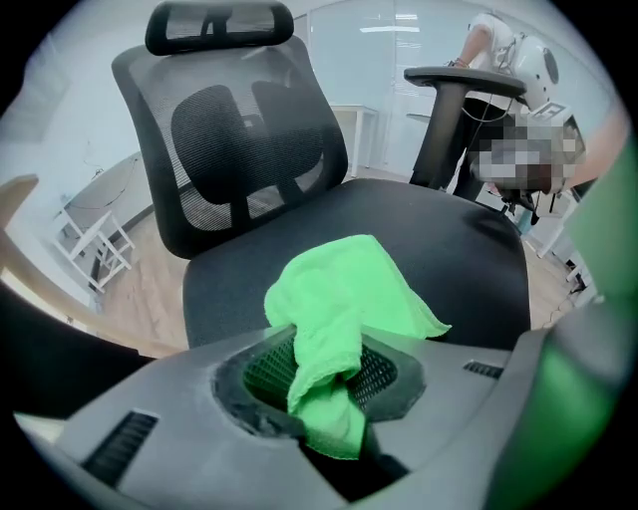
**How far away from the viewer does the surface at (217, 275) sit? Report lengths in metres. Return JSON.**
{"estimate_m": 0.181}

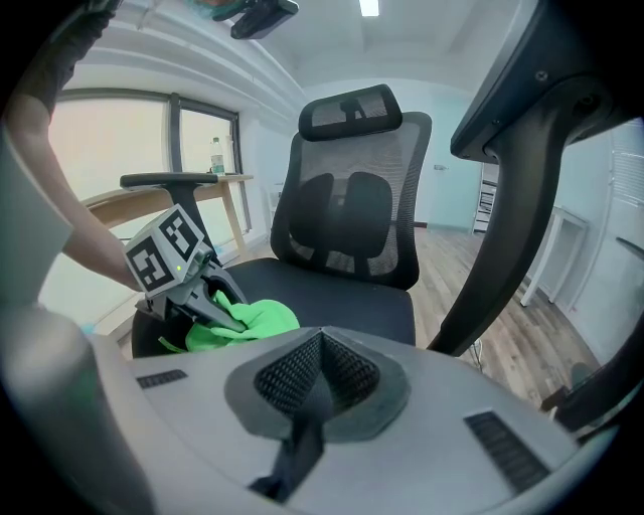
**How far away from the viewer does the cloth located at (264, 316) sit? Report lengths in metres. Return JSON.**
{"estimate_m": 0.223}

